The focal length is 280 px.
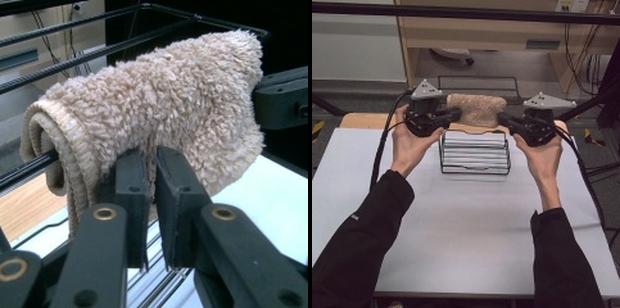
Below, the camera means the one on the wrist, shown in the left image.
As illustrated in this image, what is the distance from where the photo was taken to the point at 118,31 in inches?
52.23

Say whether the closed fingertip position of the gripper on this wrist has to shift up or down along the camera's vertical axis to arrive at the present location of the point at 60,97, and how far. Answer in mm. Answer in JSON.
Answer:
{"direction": "up", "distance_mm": 28}

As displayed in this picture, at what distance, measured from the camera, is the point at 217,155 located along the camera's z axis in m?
0.129

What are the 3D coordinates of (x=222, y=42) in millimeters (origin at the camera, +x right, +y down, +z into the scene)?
(34, -56, 145)

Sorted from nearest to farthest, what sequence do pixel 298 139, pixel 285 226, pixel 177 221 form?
pixel 177 221
pixel 285 226
pixel 298 139

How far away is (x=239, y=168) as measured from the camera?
0.139 meters

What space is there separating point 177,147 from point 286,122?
0.075 meters

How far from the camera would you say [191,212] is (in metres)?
0.079

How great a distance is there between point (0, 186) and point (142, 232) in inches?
1.90

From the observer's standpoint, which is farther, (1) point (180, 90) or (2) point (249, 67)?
(2) point (249, 67)

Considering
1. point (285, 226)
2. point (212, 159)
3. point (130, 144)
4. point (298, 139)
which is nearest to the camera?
point (130, 144)

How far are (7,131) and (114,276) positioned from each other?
159.5 cm

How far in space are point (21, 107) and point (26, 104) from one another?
37 millimetres

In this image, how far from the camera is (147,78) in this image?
10.8 centimetres

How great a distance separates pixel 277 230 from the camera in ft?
1.341

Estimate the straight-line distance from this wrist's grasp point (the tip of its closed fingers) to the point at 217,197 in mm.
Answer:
350

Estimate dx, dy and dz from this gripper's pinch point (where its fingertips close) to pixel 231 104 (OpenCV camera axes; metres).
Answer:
(0.039, -0.030, 0.018)

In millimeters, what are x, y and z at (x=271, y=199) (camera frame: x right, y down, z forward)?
(179, 70, 453)

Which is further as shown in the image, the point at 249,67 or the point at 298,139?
the point at 298,139

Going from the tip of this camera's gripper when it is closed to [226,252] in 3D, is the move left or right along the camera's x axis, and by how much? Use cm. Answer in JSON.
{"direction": "right", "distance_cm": 1.9}

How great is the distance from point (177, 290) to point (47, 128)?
0.293 metres

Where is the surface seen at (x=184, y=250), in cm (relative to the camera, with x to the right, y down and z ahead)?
(0.8, 2.7, 8.0)

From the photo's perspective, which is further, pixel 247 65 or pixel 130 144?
pixel 247 65

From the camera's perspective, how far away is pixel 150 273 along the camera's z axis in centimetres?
33.4

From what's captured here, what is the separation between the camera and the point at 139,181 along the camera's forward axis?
3.28 inches

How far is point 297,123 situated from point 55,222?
31.8 centimetres

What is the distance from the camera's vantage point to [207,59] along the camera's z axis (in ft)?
0.434
